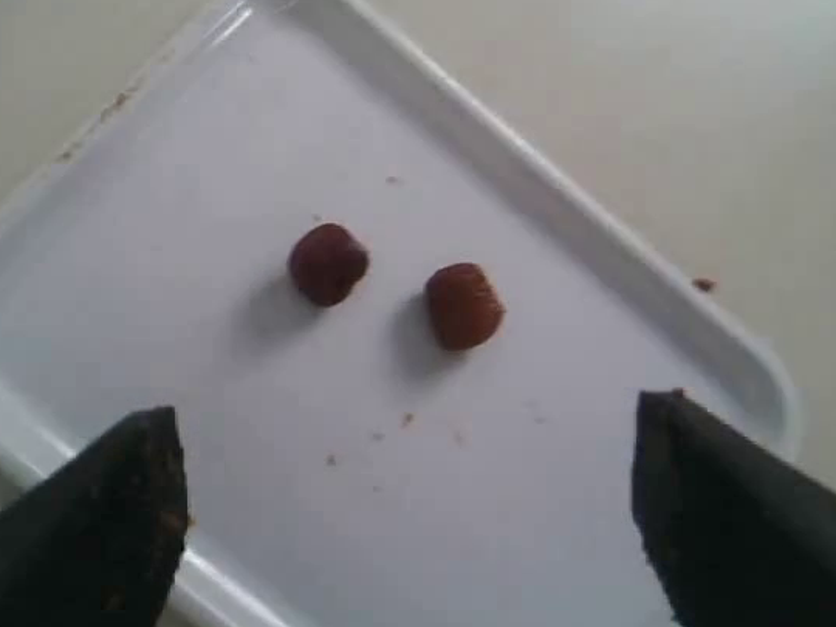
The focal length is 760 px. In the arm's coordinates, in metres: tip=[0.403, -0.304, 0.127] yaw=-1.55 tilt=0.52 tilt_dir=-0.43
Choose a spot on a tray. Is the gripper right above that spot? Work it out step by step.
Tray: at (462, 528)
Going straight down, the gripper lands at: (294, 391)
Offset right in the image ≈ 0.057 m
Offset up in the image ≈ -0.046 m
Image right, in the arm's axes = (cos(yaw), sin(yaw)) = (cos(-1.55), sin(-1.55)) = (0.021, -1.000)
Image up, in the arm's axes = (-sin(yaw), cos(yaw)) = (1.000, 0.021)
Move = offset right × image right + offset up × image up = 0.057 × (0.021, -1.000) + (-0.046) × (1.000, 0.021) = (-0.045, -0.058) m
Goal = tip + move = (0.403, -0.304) + (-0.045, -0.058) = (0.358, -0.362) m
Distance to move = √((-0.045)² + (-0.058)²) = 0.073 m
Lined up (within 0.02 m)? 0.073 ≥ 0.02, so no
